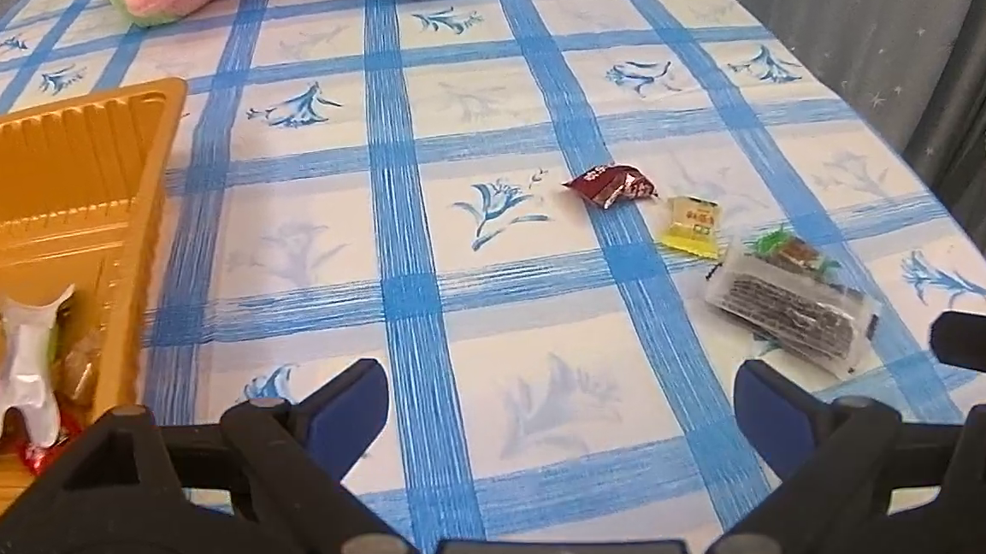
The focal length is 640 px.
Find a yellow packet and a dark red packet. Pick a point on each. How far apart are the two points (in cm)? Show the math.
Yellow packet: pixel (692, 222), depth ≈ 34.1 cm
Dark red packet: pixel (611, 186), depth ≈ 35.2 cm
Difference in the image plane ≈ 4.8 cm
Depth difference = 35.2 - 34.1 = 1.1 cm
Distance = √(difference in the image plane² + depth difference²) = √(4.8² + 1.1²) = 4.9 cm
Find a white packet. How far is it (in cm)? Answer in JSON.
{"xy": [29, 374], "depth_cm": 20.1}
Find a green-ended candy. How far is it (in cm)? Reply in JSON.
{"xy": [792, 256], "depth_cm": 31.9}
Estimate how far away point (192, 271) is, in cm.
29.8
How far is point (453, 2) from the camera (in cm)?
53.1
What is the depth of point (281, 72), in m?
0.43
